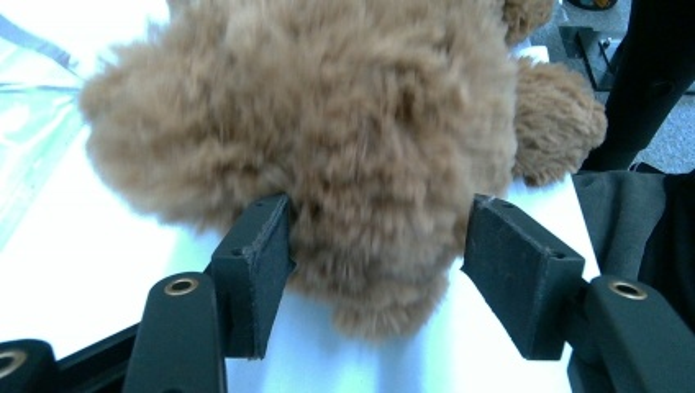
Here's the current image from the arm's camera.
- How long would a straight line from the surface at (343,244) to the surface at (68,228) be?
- about 18.8 cm
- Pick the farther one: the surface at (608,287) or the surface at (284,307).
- the surface at (284,307)
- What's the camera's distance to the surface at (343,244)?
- about 9.4 cm
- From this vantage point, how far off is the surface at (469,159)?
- about 9.6 cm
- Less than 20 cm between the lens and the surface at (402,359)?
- yes
